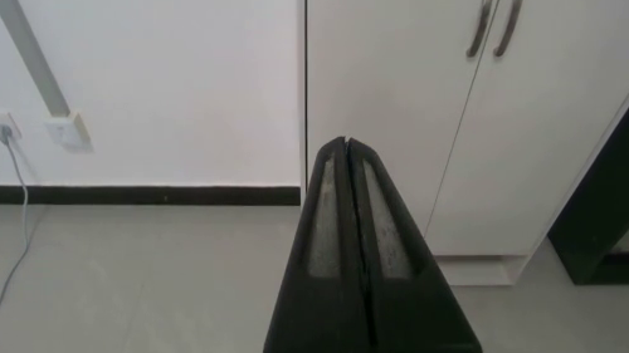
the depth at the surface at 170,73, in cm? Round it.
I'd say 86 cm.
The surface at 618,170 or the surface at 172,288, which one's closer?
Should be the surface at 618,170.
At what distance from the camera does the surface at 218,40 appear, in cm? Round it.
Estimated at 81 cm.
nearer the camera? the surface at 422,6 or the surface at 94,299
Should be the surface at 422,6.
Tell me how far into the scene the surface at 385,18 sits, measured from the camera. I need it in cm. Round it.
Maybe 50 cm.
